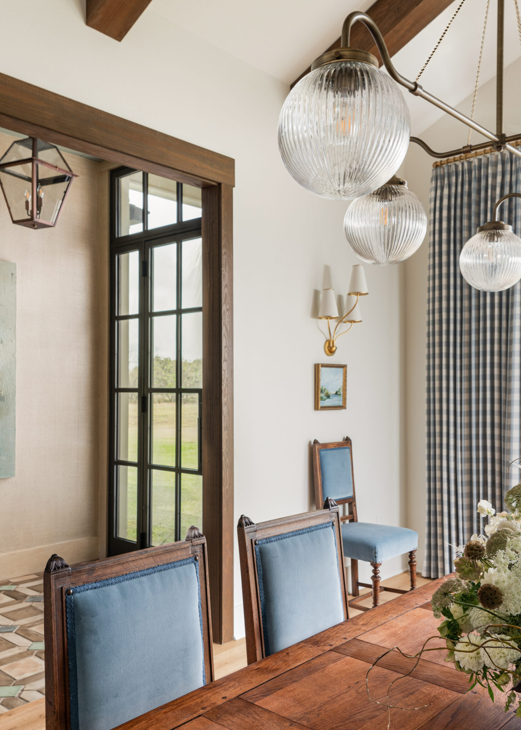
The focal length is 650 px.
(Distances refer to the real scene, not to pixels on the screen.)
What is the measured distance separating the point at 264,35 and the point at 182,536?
2.84 m

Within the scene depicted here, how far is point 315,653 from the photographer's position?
1.55 meters

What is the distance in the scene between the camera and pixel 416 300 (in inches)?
185

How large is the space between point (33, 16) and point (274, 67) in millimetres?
1463

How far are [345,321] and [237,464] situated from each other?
1267 mm

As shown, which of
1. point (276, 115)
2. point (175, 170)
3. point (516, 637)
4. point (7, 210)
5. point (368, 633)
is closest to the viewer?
point (516, 637)

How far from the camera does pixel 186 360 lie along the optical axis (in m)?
4.07

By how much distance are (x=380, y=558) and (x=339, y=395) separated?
105 cm

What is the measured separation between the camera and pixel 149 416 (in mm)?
4460

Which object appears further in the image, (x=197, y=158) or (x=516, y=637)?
(x=197, y=158)

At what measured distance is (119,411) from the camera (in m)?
4.81

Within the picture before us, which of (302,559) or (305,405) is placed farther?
(305,405)

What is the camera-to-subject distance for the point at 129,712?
1.40 meters

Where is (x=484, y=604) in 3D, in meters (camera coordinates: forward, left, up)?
(1.07, -0.37, -0.39)

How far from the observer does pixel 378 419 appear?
4498mm

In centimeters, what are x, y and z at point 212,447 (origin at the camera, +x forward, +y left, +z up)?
(331, 24, -42)

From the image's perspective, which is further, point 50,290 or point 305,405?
point 50,290

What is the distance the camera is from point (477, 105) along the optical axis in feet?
14.3

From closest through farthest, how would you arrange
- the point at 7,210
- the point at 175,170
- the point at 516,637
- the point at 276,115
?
1. the point at 516,637
2. the point at 175,170
3. the point at 276,115
4. the point at 7,210

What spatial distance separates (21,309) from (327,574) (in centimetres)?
333

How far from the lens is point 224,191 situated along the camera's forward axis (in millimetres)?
3349

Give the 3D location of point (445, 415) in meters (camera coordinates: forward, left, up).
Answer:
(4.31, -1.23, -0.33)

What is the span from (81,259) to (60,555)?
88.0 inches
